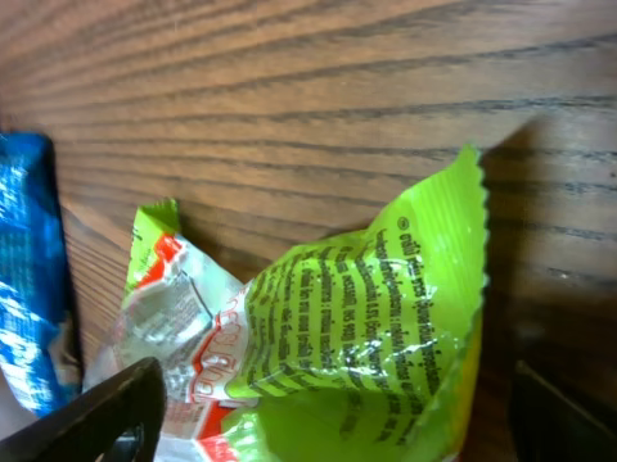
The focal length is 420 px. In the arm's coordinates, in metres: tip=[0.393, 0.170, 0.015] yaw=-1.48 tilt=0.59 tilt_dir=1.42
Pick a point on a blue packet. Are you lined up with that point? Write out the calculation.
Blue packet: pixel (3, 249)
Going straight down, the gripper lands at: (334, 381)
Gap right in the image ≈ -0.210 m
Gap up in the image ≈ -0.012 m (measured parallel to the ground, though from here the point appears above the landing spot)
Image right, in the arm's axes = (cos(yaw), sin(yaw)) = (cos(-1.48), sin(-1.48)) = (0.091, -0.996)
Image up, in the arm's axes = (-sin(yaw), cos(yaw)) = (0.996, 0.091)
Move = gap right * image right + gap up * image up = -0.210 * (0.091, -0.996) + (-0.012) * (0.996, 0.091) = (-0.031, 0.208) m
Goal = tip + move = (0.393, 0.170) + (-0.031, 0.208) = (0.362, 0.378) m
Length of the move = sqrt((-0.031)^2 + 0.208^2) = 0.210 m
Lined up (within 0.02 m)? 0.210 >= 0.02, so no
